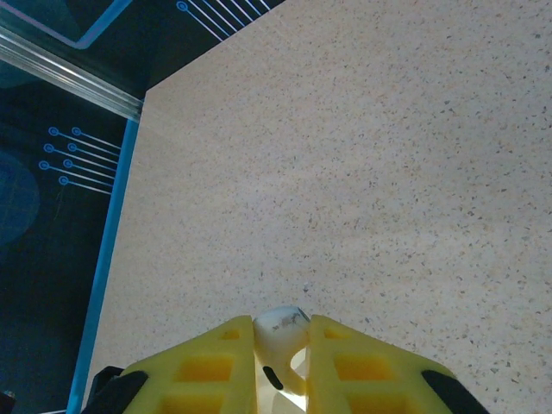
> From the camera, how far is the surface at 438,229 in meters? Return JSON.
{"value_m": 0.278}
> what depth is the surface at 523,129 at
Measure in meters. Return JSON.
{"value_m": 0.258}
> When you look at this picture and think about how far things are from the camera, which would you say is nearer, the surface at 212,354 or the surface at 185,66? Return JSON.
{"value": "surface at 212,354"}
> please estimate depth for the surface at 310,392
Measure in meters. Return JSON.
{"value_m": 0.071}
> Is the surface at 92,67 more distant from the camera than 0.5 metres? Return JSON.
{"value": true}
